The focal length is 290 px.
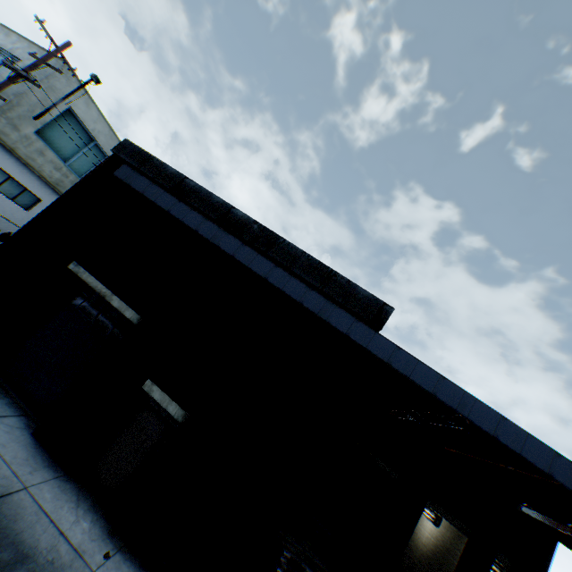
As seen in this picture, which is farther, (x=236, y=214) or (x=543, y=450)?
(x=236, y=214)

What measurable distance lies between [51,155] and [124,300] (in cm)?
1493

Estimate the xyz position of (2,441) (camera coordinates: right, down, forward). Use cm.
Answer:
(-553, 304, 557)

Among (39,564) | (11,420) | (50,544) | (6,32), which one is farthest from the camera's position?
(6,32)

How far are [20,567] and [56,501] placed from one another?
139 cm

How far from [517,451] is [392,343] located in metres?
2.52

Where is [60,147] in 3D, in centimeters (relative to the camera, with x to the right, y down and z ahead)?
(-1306, -804, 1655)

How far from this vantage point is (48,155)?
53.0ft

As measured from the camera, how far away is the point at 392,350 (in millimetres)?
5344

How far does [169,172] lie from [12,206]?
46.0ft

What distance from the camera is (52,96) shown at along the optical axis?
1482 cm

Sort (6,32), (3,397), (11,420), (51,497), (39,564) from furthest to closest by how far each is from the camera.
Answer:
1. (6,32)
2. (3,397)
3. (11,420)
4. (51,497)
5. (39,564)

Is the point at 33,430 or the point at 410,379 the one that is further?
the point at 33,430

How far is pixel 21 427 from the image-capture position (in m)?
6.25

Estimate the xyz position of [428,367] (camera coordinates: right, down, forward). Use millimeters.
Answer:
(2599, 1491, 5215)

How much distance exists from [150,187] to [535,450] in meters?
9.24

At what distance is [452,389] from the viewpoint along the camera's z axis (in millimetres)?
5070

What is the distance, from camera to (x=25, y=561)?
13.4 ft

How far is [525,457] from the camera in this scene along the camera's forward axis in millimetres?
4660

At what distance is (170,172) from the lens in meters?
8.82

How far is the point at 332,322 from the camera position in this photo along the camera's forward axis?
18.3 feet

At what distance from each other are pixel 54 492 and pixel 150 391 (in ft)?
7.40

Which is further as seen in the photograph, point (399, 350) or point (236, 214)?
point (236, 214)
